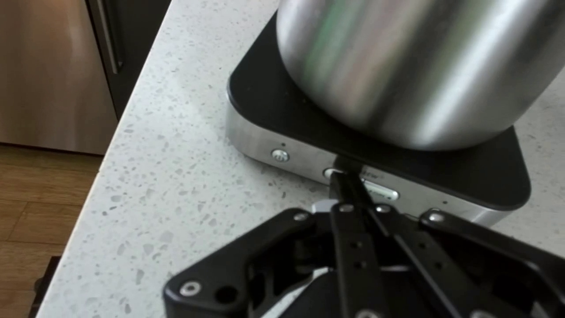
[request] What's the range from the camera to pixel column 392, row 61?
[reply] About 0.140 m from the camera.
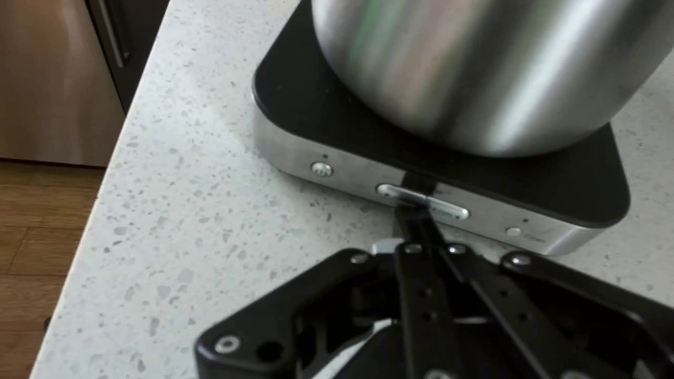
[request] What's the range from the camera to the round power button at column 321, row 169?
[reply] About 0.163 m from the camera.
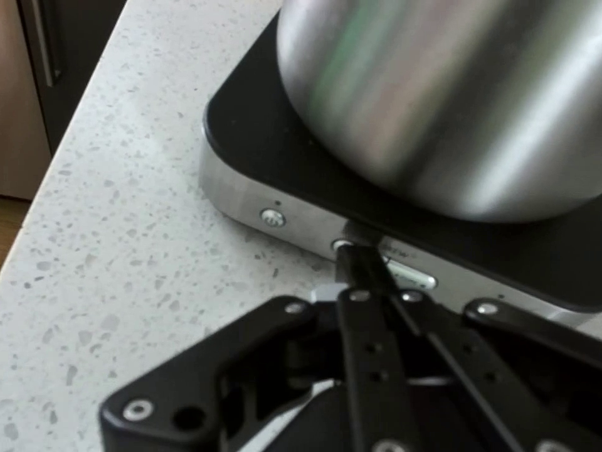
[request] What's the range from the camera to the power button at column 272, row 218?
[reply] About 0.174 m from the camera.
